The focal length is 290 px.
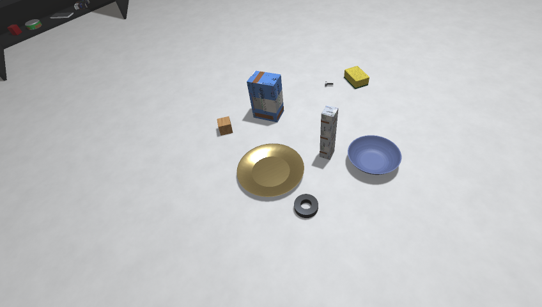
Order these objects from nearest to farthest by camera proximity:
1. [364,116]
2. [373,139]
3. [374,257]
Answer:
1. [374,257]
2. [373,139]
3. [364,116]

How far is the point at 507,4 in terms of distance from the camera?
1530 millimetres

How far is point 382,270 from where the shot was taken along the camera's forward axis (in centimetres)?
71.5

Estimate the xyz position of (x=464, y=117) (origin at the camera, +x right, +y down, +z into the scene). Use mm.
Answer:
(679, -127, 1026)

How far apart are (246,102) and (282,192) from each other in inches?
18.89

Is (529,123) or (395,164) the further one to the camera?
(529,123)

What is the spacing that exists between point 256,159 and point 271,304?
1.469ft

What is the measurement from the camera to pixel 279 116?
1109 millimetres

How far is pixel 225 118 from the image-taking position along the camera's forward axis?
1077 mm

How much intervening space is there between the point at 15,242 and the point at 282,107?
954mm

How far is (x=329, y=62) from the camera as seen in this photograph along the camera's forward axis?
4.381ft

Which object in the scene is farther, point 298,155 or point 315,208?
point 298,155

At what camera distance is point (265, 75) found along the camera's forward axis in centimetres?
102.2

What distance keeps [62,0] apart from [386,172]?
94.89 inches

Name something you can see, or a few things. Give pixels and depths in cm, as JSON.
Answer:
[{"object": "block", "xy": [224, 125], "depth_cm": 105.4}, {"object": "bowl", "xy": [374, 155], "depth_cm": 94.9}, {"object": "plate", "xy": [270, 170], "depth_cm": 95.0}]

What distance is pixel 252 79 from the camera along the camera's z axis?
1.014m

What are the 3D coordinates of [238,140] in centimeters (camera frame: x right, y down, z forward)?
(-12.0, -4.8, 106.1)

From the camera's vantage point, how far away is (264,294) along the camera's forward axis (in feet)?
2.314
